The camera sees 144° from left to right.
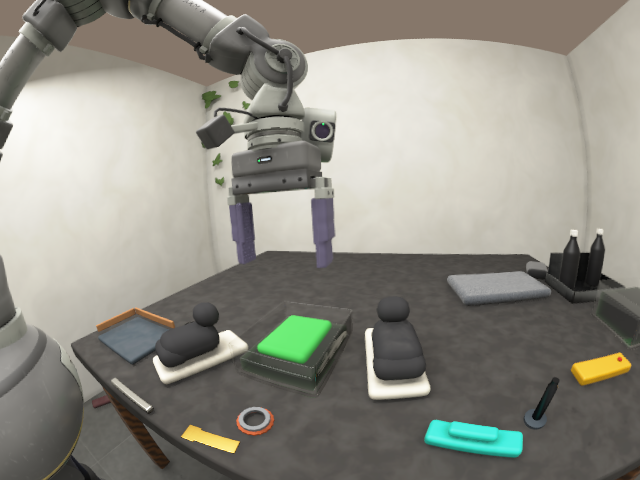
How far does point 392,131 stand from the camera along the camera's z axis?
1.686m

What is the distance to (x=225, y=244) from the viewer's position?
2364 millimetres

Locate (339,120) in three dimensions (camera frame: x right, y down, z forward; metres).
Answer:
(0.149, -0.913, 1.793)

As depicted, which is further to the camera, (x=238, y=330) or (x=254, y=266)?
(x=254, y=266)

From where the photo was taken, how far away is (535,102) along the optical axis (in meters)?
1.241

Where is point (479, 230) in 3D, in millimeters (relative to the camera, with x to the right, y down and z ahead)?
(1169, -70, 1612)

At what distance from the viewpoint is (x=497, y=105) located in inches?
53.98

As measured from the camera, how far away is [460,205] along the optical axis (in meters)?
1.629

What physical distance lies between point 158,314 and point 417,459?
972mm

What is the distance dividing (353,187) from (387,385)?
1.584 metres

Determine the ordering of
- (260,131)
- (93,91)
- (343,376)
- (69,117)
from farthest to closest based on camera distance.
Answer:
1. (93,91)
2. (69,117)
3. (343,376)
4. (260,131)

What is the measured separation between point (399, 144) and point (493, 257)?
39.85 inches

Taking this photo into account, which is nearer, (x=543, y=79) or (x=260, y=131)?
(x=260, y=131)

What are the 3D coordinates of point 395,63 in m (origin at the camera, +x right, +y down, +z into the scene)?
(0.576, -1.346, 1.555)

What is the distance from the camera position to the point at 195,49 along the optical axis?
0.217 m

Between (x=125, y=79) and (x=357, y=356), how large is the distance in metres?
2.278

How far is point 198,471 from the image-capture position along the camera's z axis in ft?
2.419

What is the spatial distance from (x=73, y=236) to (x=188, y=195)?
113.9cm

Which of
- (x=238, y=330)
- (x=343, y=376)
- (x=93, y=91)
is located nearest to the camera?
(x=343, y=376)

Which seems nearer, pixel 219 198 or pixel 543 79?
pixel 543 79

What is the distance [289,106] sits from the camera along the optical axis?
0.244 metres

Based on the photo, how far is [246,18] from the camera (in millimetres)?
203

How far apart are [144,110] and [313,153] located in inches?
81.82
